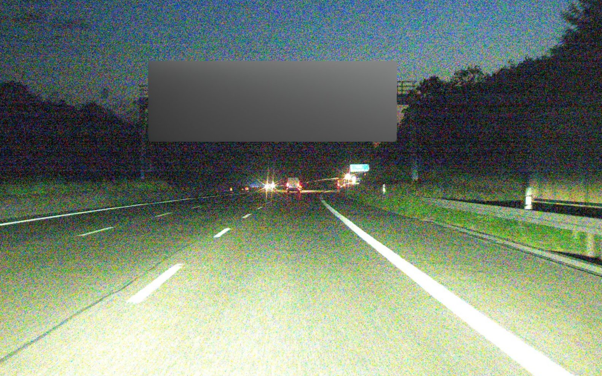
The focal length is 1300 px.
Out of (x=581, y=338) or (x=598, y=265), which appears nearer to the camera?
(x=581, y=338)

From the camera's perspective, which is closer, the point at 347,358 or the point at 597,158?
the point at 347,358

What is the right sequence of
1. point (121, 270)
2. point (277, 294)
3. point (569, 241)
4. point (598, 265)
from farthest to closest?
point (569, 241) → point (598, 265) → point (121, 270) → point (277, 294)

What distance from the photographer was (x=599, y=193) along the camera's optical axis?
32.7m

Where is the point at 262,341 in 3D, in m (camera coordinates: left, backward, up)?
(0.36, -12.28, -1.44)

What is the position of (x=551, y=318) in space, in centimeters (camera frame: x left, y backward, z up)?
(-279, -1456, -145)

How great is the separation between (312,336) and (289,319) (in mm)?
1435

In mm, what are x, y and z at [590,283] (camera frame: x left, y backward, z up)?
(-4309, -19473, -1420)

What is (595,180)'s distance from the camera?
33224 millimetres

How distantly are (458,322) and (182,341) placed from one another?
3.33 metres

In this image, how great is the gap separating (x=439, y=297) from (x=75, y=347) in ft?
22.1

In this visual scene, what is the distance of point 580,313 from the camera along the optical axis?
49.7 ft

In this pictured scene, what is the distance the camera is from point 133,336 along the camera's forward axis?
1253 centimetres

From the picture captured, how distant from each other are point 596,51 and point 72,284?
32.4 meters

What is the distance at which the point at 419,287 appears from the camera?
1850cm

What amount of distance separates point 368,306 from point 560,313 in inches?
89.0

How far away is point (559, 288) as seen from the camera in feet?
61.0

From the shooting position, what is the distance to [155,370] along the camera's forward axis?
34.0 feet

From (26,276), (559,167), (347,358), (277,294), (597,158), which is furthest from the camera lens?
(559,167)

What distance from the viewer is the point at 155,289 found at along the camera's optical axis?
58.0 feet

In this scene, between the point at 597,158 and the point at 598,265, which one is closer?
the point at 598,265

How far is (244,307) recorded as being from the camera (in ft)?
50.5

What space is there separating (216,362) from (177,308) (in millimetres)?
4310
